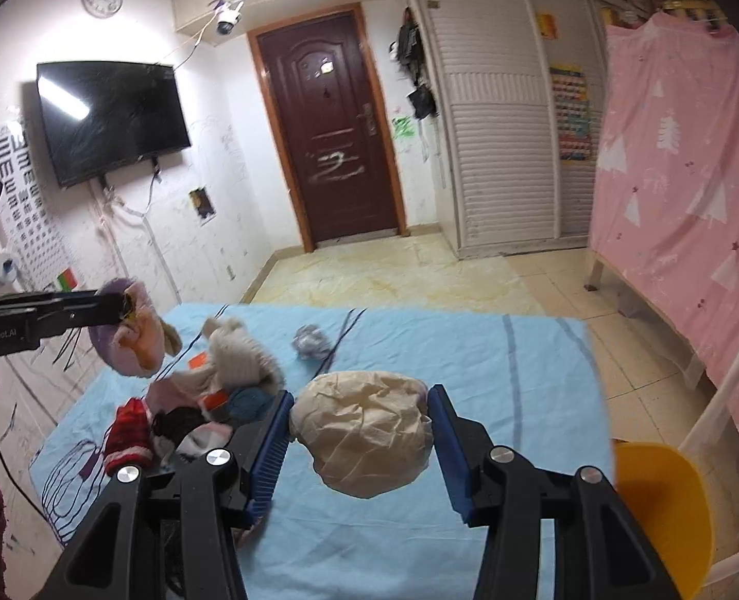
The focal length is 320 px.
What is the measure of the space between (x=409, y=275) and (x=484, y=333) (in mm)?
1762

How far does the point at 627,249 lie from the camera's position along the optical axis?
3.609ft

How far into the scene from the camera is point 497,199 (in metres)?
1.848

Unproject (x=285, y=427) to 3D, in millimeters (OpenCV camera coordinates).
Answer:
(-30, 45, 103)

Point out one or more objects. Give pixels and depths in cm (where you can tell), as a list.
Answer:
- light blue cloth-covered table (511, 378): 22.9 cm
- crumpled beige paper ball (365, 433): 9.4 cm
- pink curtain (691, 198)
- yellow bin (660, 512)
- small grey crumpled paper wad (310, 341): 28.7 cm

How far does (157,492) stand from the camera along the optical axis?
58mm

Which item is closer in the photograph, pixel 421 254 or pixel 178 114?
pixel 178 114

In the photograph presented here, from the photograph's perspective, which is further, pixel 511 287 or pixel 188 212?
pixel 511 287

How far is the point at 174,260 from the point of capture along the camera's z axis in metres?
1.351

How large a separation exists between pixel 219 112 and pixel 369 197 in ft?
4.556

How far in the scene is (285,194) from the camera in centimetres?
245.3

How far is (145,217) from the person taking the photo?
1143 mm

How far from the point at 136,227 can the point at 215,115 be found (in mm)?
1243

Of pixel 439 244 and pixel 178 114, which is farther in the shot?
pixel 439 244

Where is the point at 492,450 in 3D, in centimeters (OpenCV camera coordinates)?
(3.4, 4.0, 7.5)

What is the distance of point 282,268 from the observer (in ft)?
8.244

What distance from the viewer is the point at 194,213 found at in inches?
61.06

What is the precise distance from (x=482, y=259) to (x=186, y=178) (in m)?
1.913
